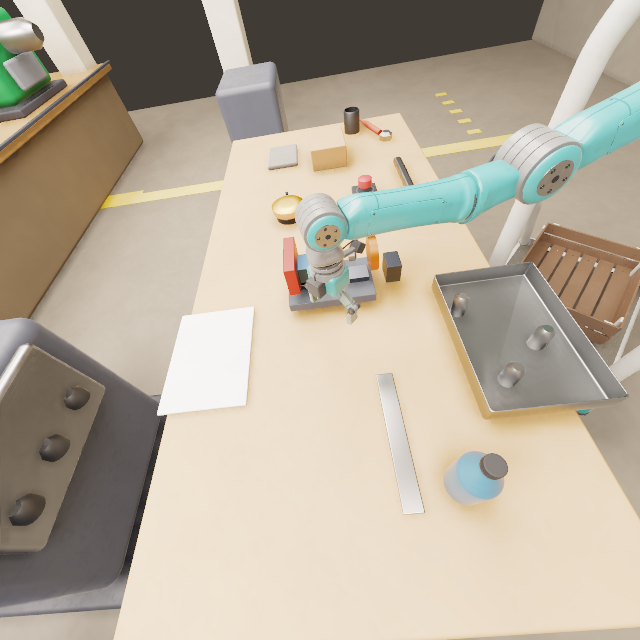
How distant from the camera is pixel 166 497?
610mm

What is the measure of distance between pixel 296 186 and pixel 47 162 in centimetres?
248.6

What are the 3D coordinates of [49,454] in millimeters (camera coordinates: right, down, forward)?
(-748, 372, 826)

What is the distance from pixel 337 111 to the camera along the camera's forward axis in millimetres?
3635

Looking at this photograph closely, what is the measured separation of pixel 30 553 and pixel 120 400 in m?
0.494

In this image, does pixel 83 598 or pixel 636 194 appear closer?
pixel 83 598

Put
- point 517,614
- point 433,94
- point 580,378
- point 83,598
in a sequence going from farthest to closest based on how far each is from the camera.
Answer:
point 433,94 > point 83,598 > point 580,378 > point 517,614

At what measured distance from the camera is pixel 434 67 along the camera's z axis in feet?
13.502

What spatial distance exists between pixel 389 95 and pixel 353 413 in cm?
436.8

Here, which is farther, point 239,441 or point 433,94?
point 433,94

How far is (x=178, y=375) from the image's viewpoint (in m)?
0.769

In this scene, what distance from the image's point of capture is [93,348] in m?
1.893

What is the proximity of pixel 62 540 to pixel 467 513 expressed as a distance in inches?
44.73

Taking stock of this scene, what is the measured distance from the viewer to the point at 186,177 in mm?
3108

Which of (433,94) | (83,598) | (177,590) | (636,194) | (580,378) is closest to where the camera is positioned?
(177,590)

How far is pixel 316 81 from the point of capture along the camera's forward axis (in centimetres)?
438.3

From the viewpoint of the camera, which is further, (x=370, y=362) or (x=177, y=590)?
(x=370, y=362)

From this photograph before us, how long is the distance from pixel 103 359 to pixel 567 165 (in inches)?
88.42

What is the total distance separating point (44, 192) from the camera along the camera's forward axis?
2.341 meters

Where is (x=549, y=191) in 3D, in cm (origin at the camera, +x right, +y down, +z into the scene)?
(39.9, -22.3, 51.9)

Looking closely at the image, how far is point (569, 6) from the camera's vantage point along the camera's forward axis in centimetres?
364.9

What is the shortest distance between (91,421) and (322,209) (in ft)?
3.505

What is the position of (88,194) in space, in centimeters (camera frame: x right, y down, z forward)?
(-215.5, -116.8, 278.0)
